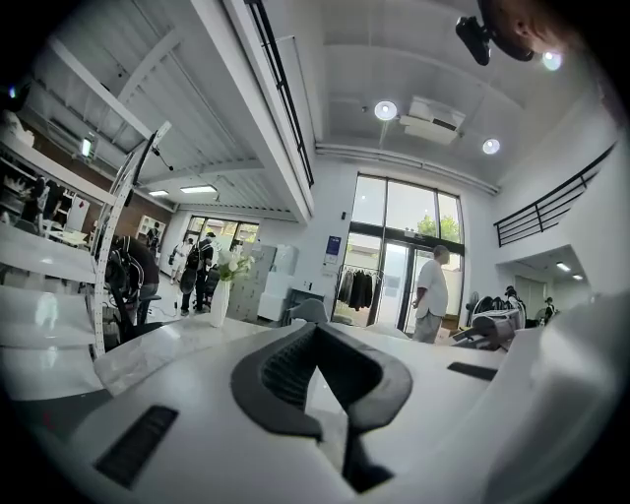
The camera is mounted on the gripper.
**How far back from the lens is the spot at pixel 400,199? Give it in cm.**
393.4 cm or so.

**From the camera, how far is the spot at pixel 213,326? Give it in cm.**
54.3 cm, roughly.

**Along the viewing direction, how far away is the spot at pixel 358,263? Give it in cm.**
It's 363.0 cm away.

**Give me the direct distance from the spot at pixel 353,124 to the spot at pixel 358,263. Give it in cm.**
roughly 413.1 cm

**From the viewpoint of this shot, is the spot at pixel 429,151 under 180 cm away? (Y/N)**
N

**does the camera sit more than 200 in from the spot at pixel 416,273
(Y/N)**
N

